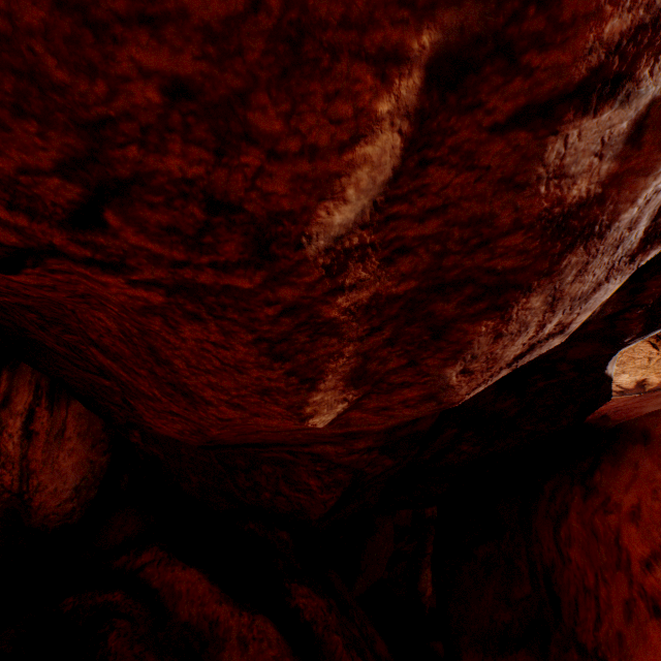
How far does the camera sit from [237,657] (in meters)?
4.39

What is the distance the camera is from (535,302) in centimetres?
297

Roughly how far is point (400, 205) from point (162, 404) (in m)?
3.10

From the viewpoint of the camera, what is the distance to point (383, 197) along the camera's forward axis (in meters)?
1.90

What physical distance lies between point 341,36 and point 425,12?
1.12ft

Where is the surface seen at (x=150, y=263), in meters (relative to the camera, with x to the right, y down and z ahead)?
(-1.13, -0.42, 2.07)

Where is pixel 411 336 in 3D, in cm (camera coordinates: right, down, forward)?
(71, 5, 288)

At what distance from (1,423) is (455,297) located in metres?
7.18

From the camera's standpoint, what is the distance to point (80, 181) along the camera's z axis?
1664mm

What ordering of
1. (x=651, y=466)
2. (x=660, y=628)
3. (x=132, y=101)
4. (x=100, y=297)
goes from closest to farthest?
1. (x=132, y=101)
2. (x=100, y=297)
3. (x=660, y=628)
4. (x=651, y=466)

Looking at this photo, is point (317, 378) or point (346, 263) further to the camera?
point (317, 378)

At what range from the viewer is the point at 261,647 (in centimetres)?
444

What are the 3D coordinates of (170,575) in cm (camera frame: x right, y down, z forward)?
(-255, 393, 529)

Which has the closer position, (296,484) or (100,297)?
(100,297)

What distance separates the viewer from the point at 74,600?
198 inches

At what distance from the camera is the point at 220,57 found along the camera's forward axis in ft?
4.43

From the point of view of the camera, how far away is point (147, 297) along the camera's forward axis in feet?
7.57

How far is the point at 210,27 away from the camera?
50.5 inches

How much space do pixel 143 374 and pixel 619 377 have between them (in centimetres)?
4580

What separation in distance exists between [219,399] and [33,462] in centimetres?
507

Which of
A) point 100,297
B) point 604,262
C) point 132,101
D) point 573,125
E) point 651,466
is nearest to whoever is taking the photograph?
point 132,101

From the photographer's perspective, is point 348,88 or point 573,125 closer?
point 348,88

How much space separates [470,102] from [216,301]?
5.96 ft
